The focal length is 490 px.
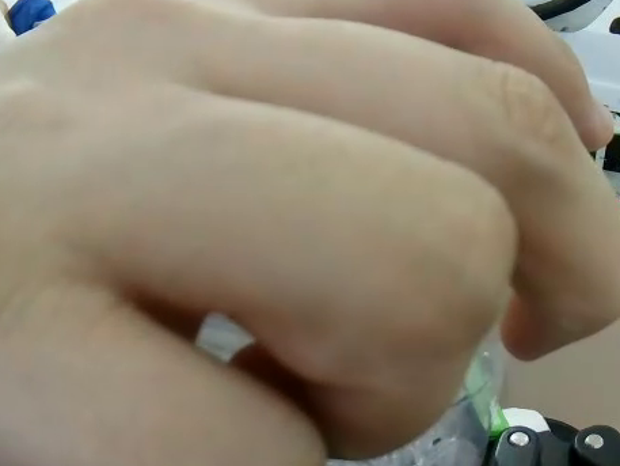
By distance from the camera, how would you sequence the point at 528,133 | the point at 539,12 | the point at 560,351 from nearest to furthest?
the point at 528,133, the point at 539,12, the point at 560,351

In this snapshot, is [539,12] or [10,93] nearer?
[10,93]

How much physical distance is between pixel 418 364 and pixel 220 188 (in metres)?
0.03

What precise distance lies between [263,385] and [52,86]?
0.193 ft

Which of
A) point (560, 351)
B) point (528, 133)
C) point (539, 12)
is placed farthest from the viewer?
point (560, 351)

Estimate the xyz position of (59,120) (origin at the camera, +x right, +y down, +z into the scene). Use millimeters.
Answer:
(-40, -18, 70)

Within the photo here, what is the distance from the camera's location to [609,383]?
45.5 cm

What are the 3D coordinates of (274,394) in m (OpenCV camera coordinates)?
(-0.005, 0.021, 0.061)

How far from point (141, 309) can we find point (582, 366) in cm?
55.6

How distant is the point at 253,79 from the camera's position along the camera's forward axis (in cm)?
6.8

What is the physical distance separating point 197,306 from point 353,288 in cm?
2.2

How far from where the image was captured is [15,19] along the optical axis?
1.94 metres

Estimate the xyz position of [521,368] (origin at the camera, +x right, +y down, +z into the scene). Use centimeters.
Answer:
(23.3, 15.0, 49.0)

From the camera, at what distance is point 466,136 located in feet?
0.20

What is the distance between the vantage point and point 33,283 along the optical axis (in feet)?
0.21

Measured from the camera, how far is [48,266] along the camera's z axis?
64mm

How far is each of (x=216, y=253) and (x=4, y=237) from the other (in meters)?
0.04

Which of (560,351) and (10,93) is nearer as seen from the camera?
(10,93)

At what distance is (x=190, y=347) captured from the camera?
0.206ft

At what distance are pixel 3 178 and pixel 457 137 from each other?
6.9 cm

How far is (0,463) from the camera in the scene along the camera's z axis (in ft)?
0.21

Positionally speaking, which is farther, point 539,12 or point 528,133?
point 539,12

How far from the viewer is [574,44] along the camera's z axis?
195.5 cm
